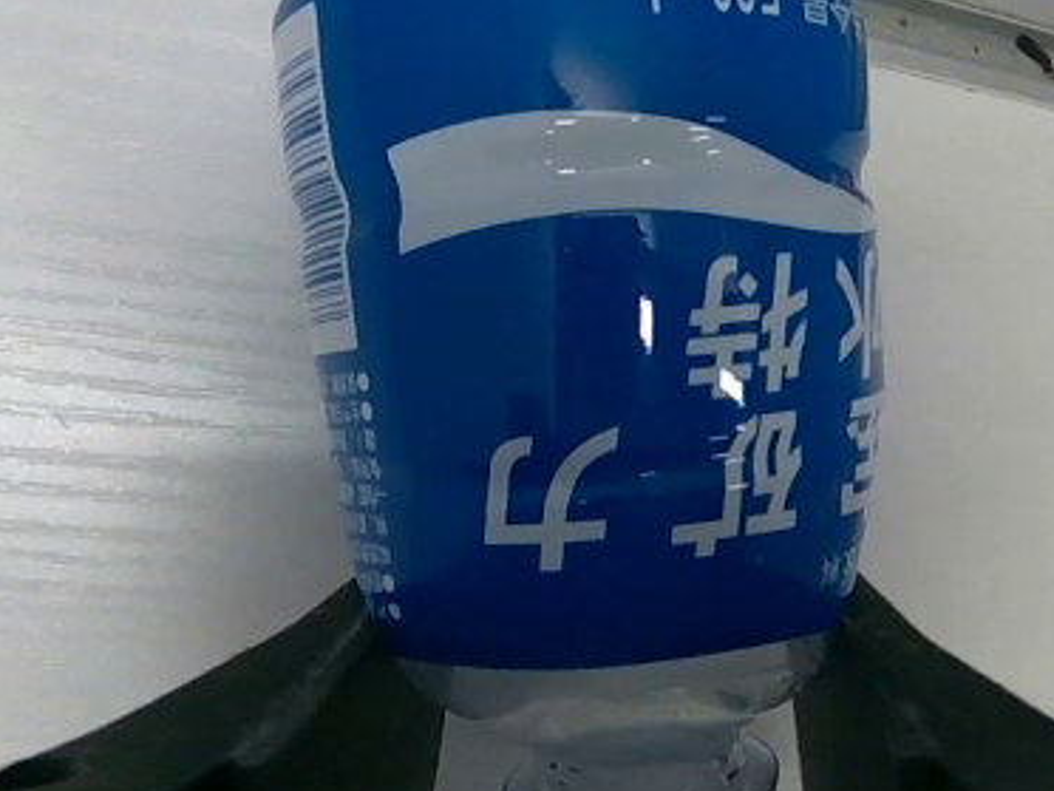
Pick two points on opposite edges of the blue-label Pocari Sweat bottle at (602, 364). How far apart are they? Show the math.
True span ≈ 5.5 cm
Edges: (325, 389), (878, 341)
Span in pixels = √((878 − 325)² + (389 − 341)²) = 555 px
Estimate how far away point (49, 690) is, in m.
0.133
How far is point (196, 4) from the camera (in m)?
0.135
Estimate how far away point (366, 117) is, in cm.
9.7
